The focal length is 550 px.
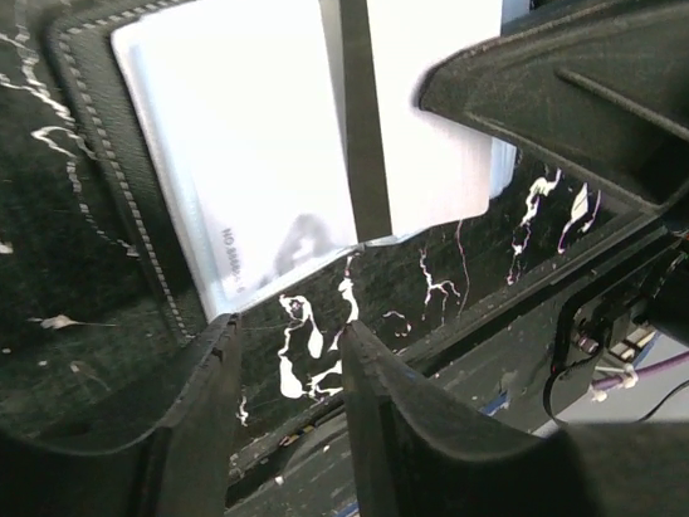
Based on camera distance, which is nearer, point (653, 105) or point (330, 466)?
point (653, 105)

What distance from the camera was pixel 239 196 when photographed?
15.8cm

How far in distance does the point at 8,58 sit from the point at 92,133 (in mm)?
25

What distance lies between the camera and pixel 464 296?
0.27m

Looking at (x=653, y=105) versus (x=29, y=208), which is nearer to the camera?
(x=29, y=208)

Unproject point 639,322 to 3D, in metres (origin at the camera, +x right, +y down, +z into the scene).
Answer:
(0.200, 0.044, 0.387)

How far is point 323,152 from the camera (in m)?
0.17

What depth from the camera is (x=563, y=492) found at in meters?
0.04

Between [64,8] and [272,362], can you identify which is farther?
[272,362]

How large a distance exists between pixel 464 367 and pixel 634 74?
19.0cm

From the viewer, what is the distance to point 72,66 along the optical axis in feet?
0.40

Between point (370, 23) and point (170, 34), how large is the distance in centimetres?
5.3

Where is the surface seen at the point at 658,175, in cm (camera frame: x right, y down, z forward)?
(9.3, -2.5, 16.9)

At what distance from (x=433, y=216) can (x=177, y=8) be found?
105 mm

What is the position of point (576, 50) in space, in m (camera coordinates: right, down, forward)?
(0.061, -0.055, 0.150)

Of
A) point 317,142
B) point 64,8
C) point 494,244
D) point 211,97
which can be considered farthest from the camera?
point 494,244

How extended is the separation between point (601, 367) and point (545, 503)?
419 mm

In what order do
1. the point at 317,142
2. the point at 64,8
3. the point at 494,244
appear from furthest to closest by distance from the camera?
the point at 494,244
the point at 317,142
the point at 64,8

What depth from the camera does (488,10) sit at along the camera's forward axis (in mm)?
149

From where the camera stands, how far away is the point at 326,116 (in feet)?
0.52

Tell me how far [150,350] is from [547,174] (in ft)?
0.63

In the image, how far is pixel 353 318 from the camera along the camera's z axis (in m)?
0.23

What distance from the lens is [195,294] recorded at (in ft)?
0.56
